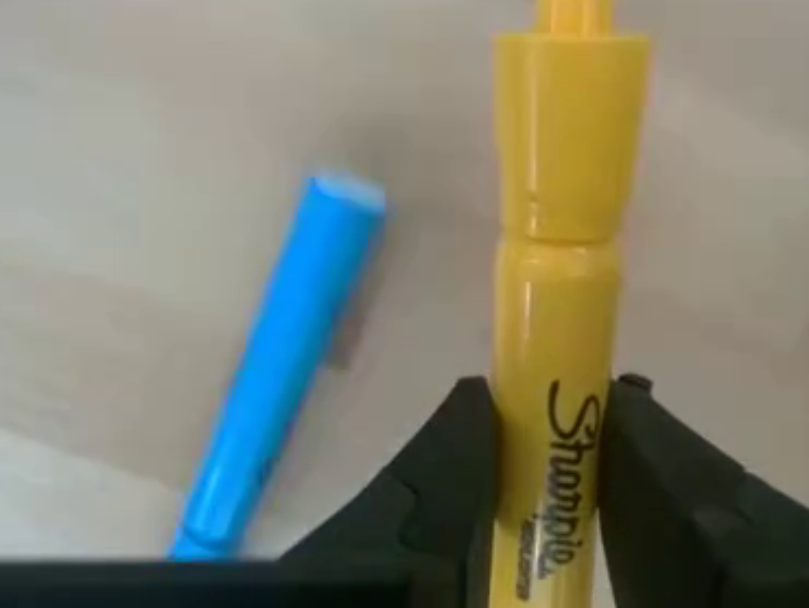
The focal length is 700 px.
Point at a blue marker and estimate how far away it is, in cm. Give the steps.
Position in the image: (342, 211)
Opposite edges: (244, 360), (307, 385)
Span in pixels = √((307 − 244)² + (385 − 360)²) = 68 px
Actual span ≈ 1.5 cm
Depth = focal length × actual span ÷ span in pixels = 700 × 1.5 ÷ 68 = 15.4 cm
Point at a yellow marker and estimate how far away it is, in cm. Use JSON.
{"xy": [569, 71], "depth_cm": 7.8}
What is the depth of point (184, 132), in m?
0.150
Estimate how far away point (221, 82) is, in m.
0.147
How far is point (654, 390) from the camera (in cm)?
17.0
